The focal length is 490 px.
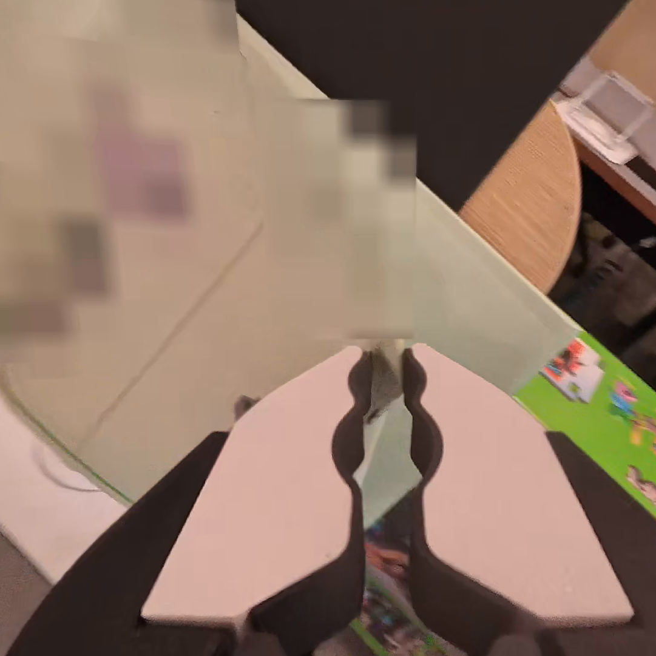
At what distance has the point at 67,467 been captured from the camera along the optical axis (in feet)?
1.273

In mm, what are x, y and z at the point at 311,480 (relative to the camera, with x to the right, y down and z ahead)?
(-2, 27, 83)

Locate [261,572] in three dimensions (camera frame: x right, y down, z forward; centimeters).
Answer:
(-0.9, 3.5, 6.7)

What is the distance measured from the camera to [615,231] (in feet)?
4.066

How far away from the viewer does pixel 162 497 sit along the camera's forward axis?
3.23 inches

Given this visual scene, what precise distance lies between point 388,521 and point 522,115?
23.9 centimetres

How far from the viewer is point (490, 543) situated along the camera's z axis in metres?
0.067

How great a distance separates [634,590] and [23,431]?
0.439m

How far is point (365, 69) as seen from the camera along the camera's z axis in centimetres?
16.3

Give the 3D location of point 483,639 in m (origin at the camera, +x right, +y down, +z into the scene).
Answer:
(0.022, 0.044, 0.062)

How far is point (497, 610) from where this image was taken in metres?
0.059

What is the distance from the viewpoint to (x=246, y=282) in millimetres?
181

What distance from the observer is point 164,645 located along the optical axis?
0.194ft

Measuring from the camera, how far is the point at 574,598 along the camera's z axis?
0.190 feet

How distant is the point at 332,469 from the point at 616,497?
0.048m
